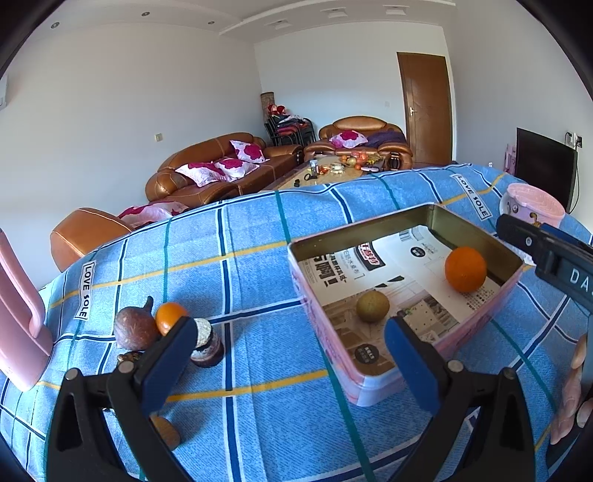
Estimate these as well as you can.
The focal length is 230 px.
[request] If I'm looking through this camera, how far away is the spot at (x=343, y=146)?
Options: 0.90 m | 1.62 m | 0.50 m | 2.90 m
[reply] 2.90 m
[request] Depth-wise, the spot at (x=245, y=132) or the spot at (x=159, y=345): which comes first?
Options: the spot at (x=245, y=132) | the spot at (x=159, y=345)
[reply] the spot at (x=159, y=345)
[request] Measure the spot at (x=324, y=126) to the spot at (x=412, y=137), straight line.
Options: 1.62 m | 6.40 m | 3.22 m
[reply] 1.62 m
[request] From where this photo was taken, how far away is the spot at (x=412, y=137)?
Options: 0.77 m | 1.57 m | 3.20 m
[reply] 3.20 m
